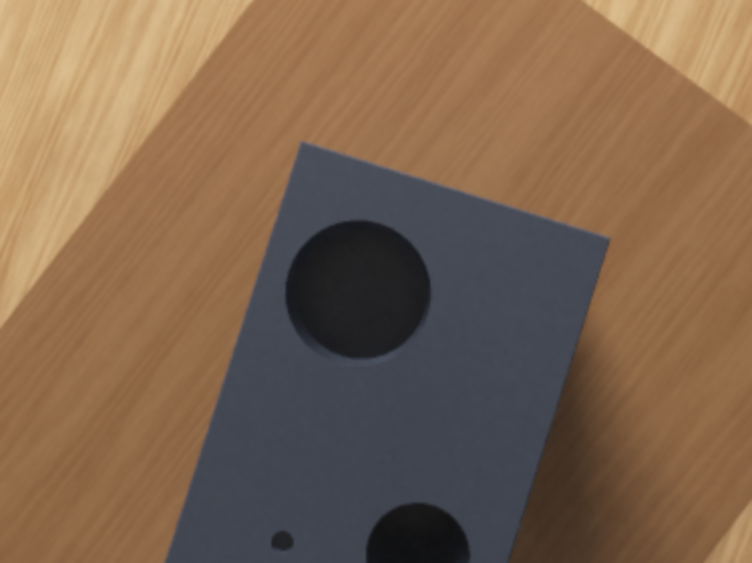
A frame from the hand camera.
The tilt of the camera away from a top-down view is 1 degree.
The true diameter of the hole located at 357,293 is 38 millimeters.
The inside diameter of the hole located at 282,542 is 6 millimeters.
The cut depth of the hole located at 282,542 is 3 millimeters.
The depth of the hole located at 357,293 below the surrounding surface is 28 millimeters.
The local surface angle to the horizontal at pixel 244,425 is 0 degrees.
